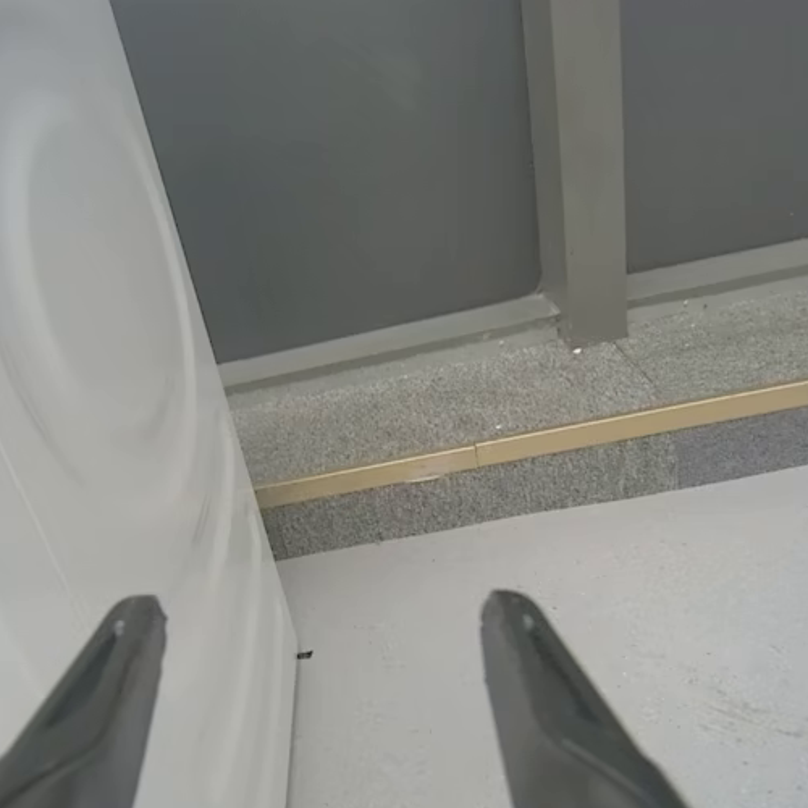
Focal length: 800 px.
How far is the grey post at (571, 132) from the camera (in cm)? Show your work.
True span ≈ 10.5 cm
Edge pixels: (533, 134), (622, 131)
Apparent span = √((622 − 533)² + (134 − 131)²) = 89 px
Distance = focal length × true span / apparent span = 800 × 10.5 / 89 = 94.4 cm
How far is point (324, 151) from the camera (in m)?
1.022
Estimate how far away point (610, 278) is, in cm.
105.6
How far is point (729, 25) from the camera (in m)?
0.955
